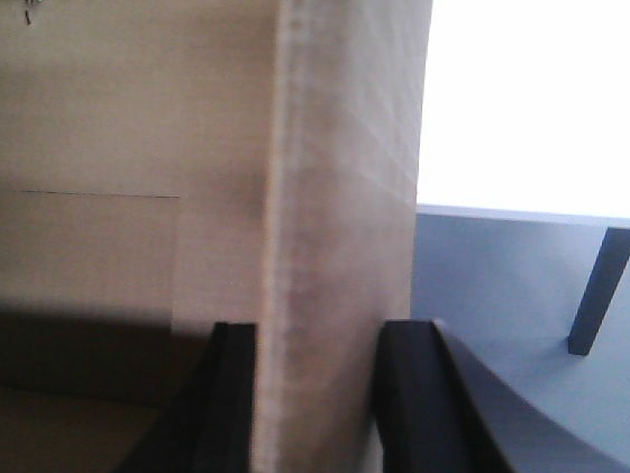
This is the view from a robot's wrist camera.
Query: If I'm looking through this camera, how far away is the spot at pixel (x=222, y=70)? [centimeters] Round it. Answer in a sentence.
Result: The z-distance from the camera to the spot at pixel (x=222, y=70) is 33 cm.
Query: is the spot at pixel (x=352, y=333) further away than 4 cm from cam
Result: yes
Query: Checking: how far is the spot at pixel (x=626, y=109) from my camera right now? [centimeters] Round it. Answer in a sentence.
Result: Seen from the camera, the spot at pixel (x=626, y=109) lies at a depth of 48 cm.
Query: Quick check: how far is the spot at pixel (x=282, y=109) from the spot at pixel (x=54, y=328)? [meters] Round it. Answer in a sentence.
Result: Measured in 3D, the distance from the spot at pixel (x=282, y=109) to the spot at pixel (x=54, y=328) is 0.36 m.
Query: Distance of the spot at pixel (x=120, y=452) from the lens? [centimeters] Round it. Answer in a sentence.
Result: Along the camera's viewing axis, the spot at pixel (x=120, y=452) is 31 cm out.
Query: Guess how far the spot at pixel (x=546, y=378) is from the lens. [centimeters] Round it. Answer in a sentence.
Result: Seen from the camera, the spot at pixel (x=546, y=378) lies at a depth of 114 cm.
